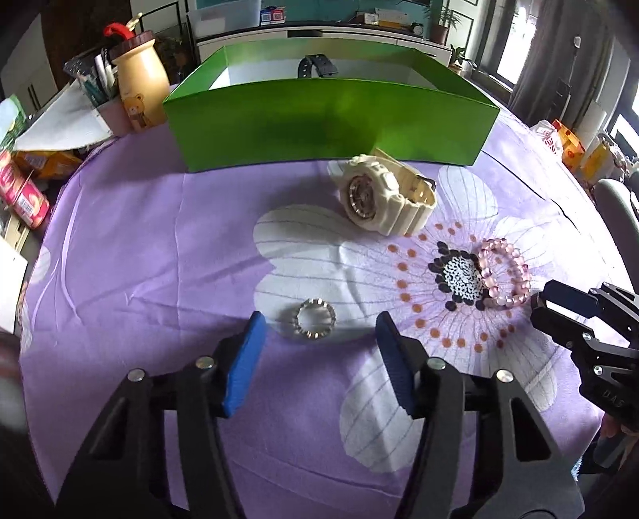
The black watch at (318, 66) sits 18.7 centimeters from the camera.
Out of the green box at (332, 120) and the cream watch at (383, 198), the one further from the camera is the green box.
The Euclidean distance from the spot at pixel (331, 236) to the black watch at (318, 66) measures 17.3 centimeters.
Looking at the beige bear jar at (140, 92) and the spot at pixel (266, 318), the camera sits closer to the spot at pixel (266, 318).
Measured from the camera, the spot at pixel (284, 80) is 13.0 centimeters away.
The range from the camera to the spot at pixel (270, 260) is 14.6 centimeters.
